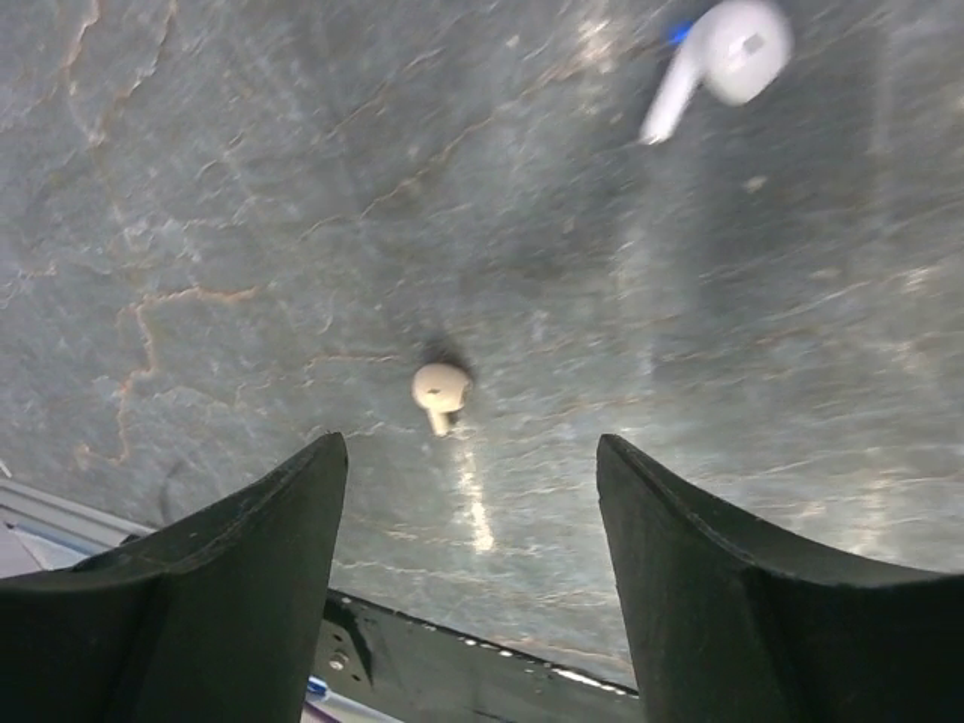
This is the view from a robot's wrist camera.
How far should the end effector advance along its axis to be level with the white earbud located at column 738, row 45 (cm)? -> 3.2
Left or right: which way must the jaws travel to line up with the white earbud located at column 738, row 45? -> right
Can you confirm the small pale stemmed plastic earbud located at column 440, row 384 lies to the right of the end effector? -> nope
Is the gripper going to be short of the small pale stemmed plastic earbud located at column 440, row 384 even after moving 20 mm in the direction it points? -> yep
